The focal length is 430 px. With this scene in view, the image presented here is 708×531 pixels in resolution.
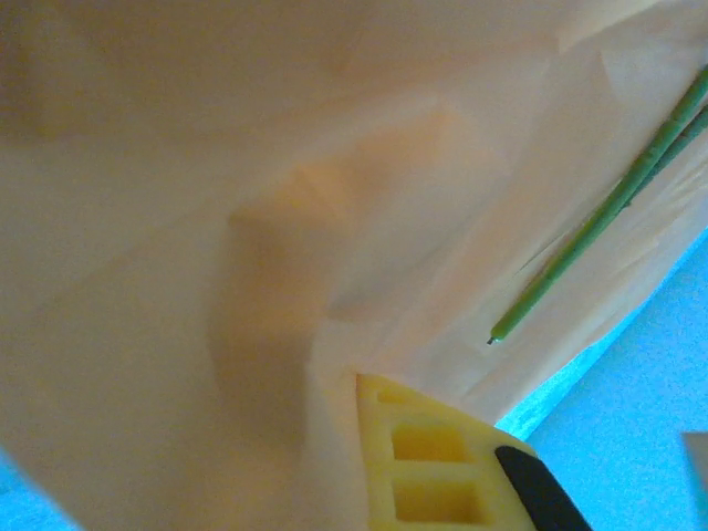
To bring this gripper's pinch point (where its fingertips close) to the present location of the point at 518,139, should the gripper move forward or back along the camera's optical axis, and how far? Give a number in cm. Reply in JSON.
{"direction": "forward", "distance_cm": 2.4}

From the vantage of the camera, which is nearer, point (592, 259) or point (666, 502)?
point (592, 259)

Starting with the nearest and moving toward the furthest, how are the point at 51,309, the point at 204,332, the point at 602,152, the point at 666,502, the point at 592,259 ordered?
1. the point at 51,309
2. the point at 204,332
3. the point at 602,152
4. the point at 592,259
5. the point at 666,502

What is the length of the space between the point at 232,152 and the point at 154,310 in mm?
32

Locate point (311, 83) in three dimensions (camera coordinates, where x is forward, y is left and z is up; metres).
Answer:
(0.070, 0.007, 0.029)

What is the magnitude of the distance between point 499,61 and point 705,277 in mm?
615

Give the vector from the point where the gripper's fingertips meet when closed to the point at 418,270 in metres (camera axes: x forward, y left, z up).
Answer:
(0.033, -0.019, 0.028)

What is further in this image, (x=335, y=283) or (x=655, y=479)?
(x=655, y=479)

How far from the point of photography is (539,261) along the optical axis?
0.625 feet

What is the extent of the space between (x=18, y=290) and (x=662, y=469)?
0.683 metres

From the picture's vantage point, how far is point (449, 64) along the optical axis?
87mm

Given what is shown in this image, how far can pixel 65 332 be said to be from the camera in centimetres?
6.8

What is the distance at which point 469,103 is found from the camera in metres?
0.097

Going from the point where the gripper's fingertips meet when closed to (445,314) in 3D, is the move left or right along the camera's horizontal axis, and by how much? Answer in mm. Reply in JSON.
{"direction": "right", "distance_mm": 33}

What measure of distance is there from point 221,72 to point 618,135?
6.22 inches

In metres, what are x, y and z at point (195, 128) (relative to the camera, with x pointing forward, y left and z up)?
(0.062, 0.023, 0.020)

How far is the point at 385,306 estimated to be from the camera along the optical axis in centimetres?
12.8

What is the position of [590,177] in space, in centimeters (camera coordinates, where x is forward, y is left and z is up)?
(16.9, -9.3, 3.4)

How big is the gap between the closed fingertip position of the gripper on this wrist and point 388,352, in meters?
0.053

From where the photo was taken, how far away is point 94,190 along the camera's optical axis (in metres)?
0.059

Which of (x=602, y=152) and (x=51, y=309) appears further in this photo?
(x=602, y=152)

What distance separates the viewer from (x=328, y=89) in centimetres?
7.2

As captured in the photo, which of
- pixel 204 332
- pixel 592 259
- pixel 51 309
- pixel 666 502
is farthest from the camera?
pixel 666 502

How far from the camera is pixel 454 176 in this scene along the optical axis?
111 millimetres

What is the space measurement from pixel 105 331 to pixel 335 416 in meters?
0.041

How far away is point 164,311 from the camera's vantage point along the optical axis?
0.078 meters

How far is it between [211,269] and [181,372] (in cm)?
2.5
